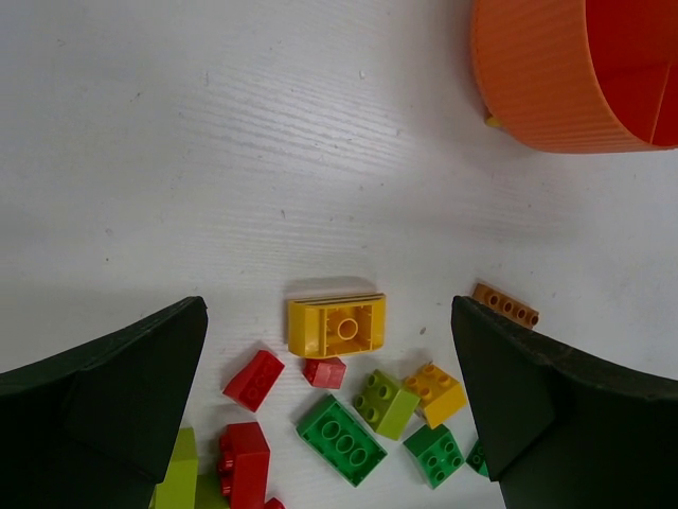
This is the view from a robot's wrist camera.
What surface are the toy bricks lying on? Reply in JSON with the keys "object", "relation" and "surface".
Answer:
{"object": "toy bricks", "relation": "on", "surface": "white tabletop"}
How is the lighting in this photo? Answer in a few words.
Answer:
Somewhat dim, with soft shadows
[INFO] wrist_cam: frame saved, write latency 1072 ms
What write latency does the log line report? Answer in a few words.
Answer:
1072 ms
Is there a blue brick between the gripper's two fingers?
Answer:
No, there is no blue brick between the fingers.
